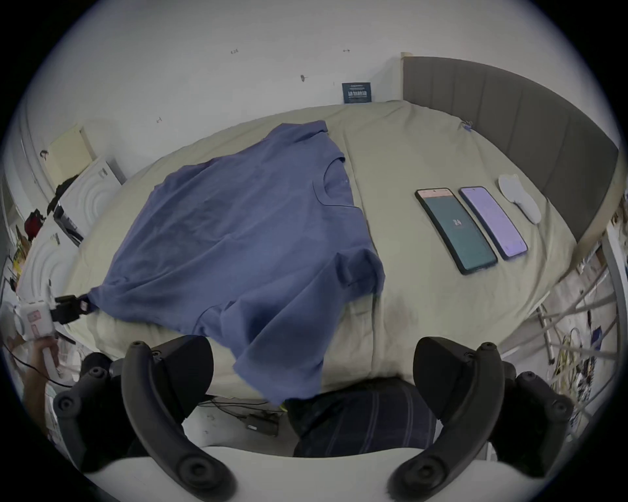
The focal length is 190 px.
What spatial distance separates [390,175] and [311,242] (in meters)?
0.211

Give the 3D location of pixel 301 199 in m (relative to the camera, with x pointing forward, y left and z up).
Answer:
(0.296, 0.021, 0.085)

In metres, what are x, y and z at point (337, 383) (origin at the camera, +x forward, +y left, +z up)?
(0.160, -0.024, -0.137)

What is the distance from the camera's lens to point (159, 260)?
0.261 m

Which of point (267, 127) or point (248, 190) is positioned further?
point (267, 127)

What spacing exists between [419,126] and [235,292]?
0.665 m

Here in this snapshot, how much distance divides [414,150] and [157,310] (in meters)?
0.600

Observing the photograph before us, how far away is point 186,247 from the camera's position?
273 mm

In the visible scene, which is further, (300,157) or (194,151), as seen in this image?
(194,151)

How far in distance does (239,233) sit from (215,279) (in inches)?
3.13

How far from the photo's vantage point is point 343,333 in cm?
17.6

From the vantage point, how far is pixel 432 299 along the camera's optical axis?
0.181m

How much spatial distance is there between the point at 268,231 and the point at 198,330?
168mm

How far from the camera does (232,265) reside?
240 mm

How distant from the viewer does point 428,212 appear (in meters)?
0.251

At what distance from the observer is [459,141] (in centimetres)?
37.1

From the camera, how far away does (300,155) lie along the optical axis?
0.385 m

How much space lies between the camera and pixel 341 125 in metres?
0.497

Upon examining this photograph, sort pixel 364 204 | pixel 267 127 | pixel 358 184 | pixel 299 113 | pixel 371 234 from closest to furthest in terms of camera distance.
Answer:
pixel 371 234 < pixel 364 204 < pixel 358 184 < pixel 267 127 < pixel 299 113

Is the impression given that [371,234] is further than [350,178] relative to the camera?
No

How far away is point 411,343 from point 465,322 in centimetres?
7.5

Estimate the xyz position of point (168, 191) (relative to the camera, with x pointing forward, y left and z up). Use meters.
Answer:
(0.391, 0.399, 0.164)

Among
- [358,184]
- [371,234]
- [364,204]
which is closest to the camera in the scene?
[371,234]
